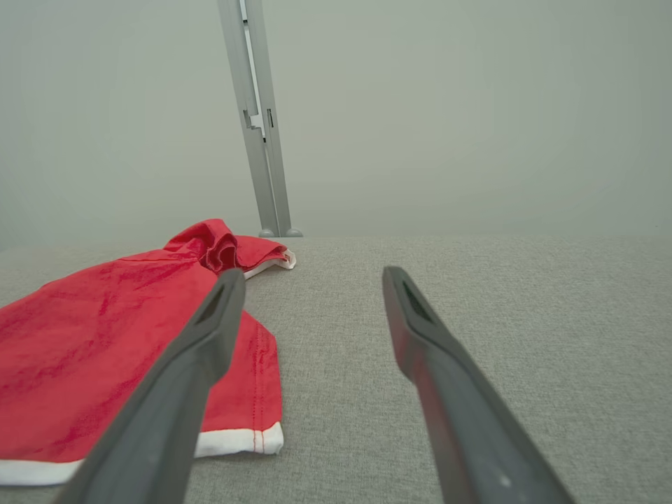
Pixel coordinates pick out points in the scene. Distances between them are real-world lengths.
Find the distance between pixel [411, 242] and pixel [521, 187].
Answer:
15.0 inches
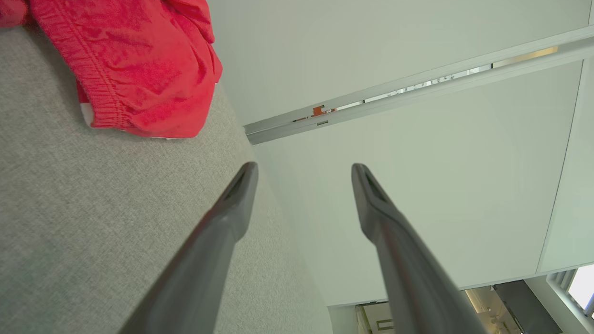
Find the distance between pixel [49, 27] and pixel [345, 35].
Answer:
23.8 inches
